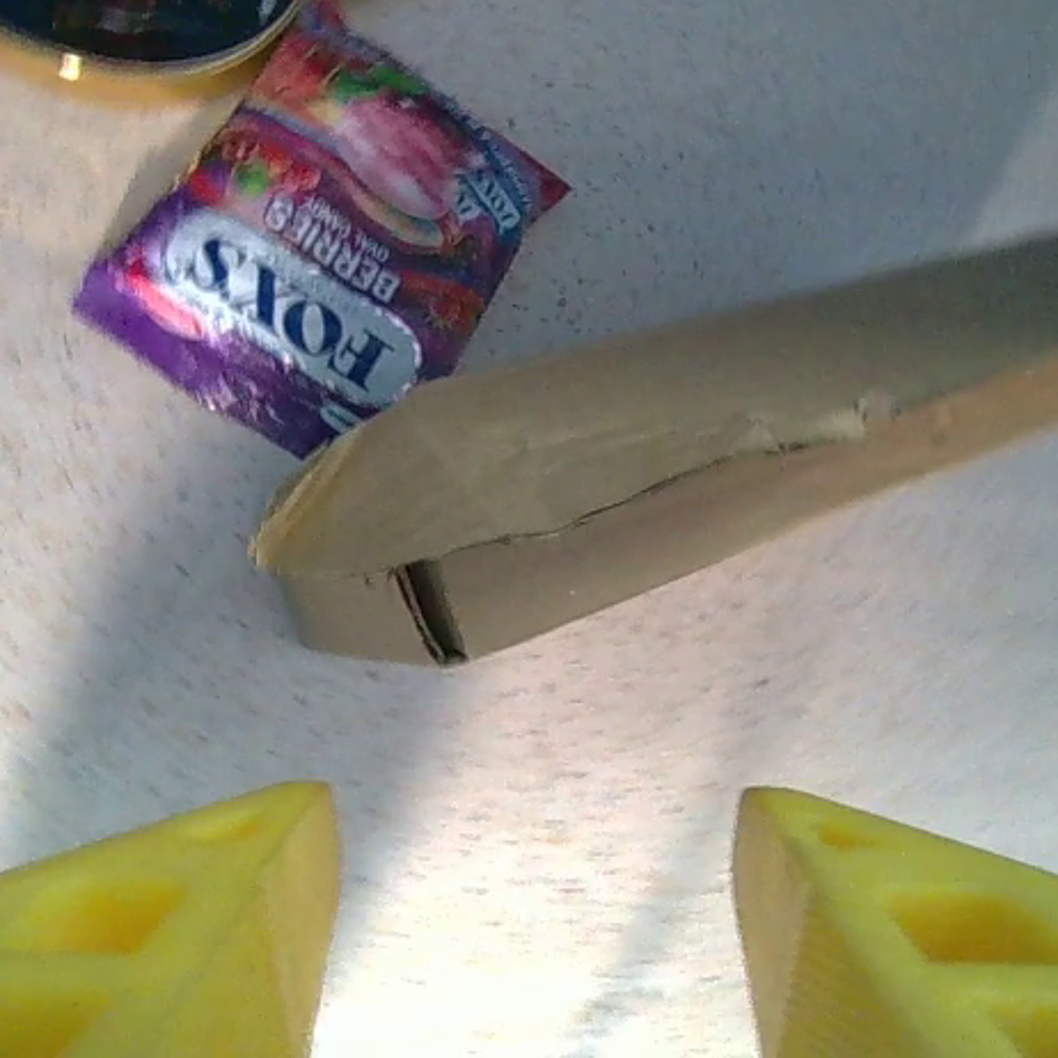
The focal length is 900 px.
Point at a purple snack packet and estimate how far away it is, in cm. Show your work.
Position in the image: (317, 273)
Opposite edges: (202, 404), (445, 100)
Size in pixels = √((445 - 202)² + (404 - 100)²) = 389 px
True size ≈ 15.1 cm
Distance = focal length × true size / size in pixels = 900 × 15.1 / 389 = 34.9 cm
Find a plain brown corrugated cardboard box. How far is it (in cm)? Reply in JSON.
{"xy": [518, 498], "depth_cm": 16.4}
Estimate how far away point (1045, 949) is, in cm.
6.3
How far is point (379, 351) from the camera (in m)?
0.33
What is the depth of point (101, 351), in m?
0.32
